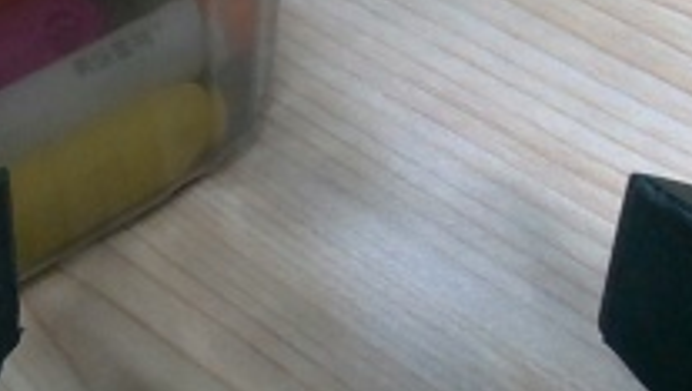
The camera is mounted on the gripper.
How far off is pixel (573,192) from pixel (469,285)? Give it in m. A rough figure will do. It's about 0.03 m.
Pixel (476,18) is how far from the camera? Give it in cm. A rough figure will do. I'd estimate 16 cm.
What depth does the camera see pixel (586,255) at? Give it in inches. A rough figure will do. 5 in from the camera.
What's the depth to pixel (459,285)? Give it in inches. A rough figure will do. Depth: 5 in.
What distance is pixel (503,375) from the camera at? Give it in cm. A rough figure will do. About 12 cm.
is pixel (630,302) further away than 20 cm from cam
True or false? False.
